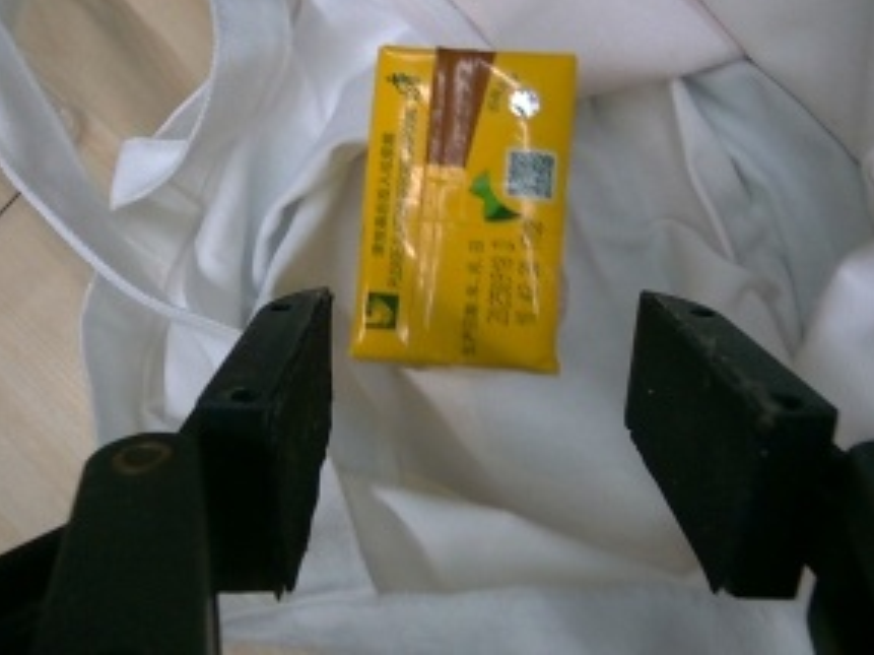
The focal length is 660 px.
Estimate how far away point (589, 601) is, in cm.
13.5
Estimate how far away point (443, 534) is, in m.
0.17
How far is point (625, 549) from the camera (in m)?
0.22
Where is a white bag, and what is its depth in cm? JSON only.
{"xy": [747, 123], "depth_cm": 22.1}
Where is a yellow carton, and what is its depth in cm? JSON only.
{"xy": [464, 205], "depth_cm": 12.7}
